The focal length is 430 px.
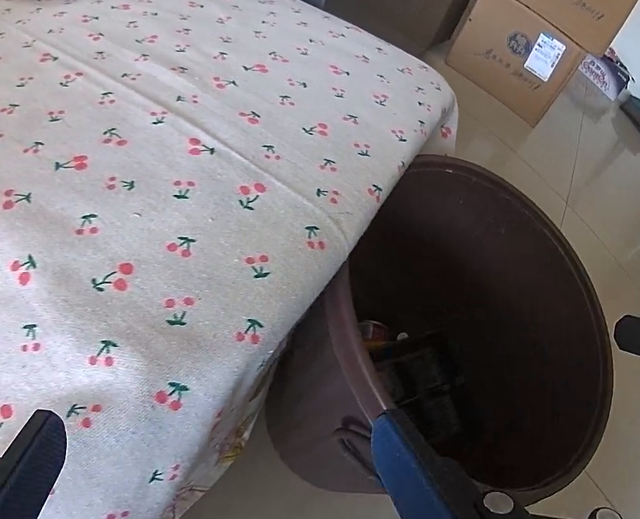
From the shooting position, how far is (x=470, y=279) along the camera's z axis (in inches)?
16.70

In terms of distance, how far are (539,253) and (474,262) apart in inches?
2.73

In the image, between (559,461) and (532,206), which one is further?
(532,206)

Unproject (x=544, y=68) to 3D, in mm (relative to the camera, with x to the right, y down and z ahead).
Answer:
(658, -536, 1018)

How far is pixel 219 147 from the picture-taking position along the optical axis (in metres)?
0.221

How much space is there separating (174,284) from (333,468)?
25.1cm

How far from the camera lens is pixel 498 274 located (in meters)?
0.401

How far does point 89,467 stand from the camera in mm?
120

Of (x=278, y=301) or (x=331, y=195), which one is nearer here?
(x=278, y=301)

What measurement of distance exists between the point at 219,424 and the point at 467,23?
125.4cm

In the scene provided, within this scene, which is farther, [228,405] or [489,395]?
[489,395]

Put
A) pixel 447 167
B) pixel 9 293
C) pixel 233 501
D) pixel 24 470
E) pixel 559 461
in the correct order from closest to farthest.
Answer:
pixel 24 470 → pixel 9 293 → pixel 559 461 → pixel 447 167 → pixel 233 501

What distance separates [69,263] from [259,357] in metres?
0.089

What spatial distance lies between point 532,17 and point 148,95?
1.141 m

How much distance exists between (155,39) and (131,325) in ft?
0.773

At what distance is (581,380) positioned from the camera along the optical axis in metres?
0.306

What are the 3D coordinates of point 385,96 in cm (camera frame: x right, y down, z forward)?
(5.4, -12.3, 31.2)

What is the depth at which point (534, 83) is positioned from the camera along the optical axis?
1.069 m

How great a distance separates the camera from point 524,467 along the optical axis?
0.930 feet

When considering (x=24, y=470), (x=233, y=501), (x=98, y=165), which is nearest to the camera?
(x=24, y=470)

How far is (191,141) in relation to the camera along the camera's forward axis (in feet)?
0.715

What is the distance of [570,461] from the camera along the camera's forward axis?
23.4 centimetres

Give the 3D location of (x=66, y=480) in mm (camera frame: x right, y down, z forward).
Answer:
(-83, 76, 114)
